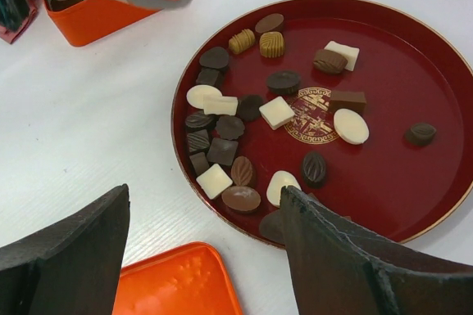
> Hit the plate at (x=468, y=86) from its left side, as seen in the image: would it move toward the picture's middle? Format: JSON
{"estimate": "no"}
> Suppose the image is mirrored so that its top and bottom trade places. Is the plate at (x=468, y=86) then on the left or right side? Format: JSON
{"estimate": "right"}
